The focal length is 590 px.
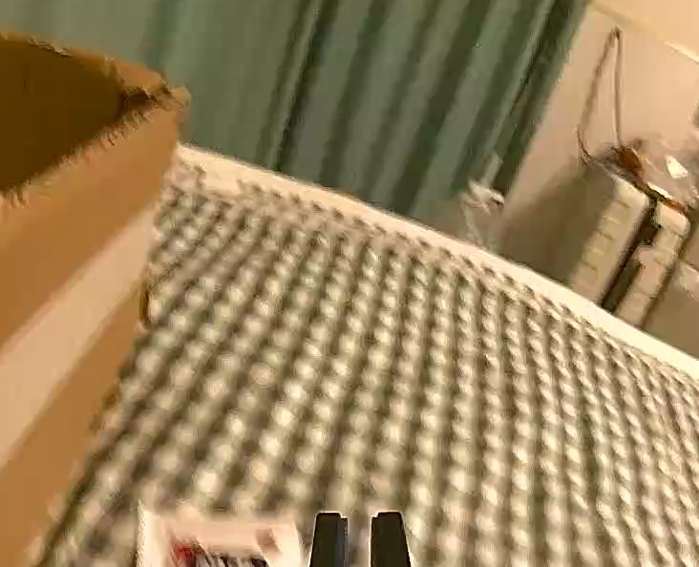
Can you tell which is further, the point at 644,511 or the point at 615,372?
the point at 615,372

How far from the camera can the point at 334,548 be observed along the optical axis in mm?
99

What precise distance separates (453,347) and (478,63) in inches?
69.54

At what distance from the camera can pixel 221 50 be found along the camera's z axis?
5.237 feet

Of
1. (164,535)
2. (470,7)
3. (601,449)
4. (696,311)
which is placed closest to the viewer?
(164,535)

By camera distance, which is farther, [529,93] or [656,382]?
[529,93]

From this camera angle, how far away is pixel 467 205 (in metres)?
1.567

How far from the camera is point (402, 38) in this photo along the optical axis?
1.963 metres

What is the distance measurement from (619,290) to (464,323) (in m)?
1.376

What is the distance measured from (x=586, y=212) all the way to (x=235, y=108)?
3.820 feet

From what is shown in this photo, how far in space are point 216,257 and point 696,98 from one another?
75.50 inches

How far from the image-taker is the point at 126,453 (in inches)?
9.60

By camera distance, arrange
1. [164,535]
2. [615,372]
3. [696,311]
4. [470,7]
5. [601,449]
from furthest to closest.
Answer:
[470,7] → [696,311] → [615,372] → [601,449] → [164,535]

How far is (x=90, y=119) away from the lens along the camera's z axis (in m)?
0.227

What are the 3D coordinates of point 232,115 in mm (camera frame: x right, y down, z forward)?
(-382, -563, 1872)

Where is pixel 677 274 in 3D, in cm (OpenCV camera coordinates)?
(95.7, -5.8, 153.4)

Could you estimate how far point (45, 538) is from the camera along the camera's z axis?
0.623 feet

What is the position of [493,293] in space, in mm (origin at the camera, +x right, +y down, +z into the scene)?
(118, 7, 474)

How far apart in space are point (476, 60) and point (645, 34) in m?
0.600

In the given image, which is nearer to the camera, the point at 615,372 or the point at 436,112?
the point at 615,372

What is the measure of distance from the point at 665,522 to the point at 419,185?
6.237 ft

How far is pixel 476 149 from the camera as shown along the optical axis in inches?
80.05

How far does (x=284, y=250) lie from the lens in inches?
17.47
